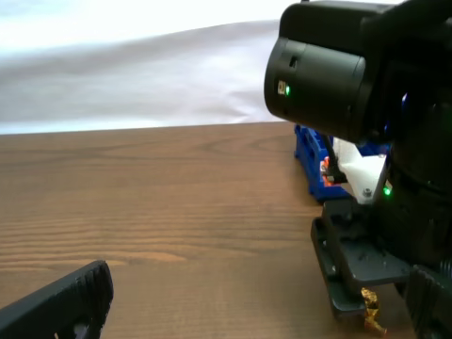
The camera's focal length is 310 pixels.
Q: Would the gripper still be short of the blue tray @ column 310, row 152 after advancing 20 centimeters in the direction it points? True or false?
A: true
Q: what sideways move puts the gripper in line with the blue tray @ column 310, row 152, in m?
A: 0.055 right
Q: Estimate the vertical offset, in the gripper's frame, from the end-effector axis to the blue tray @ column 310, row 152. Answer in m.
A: 0.081 down
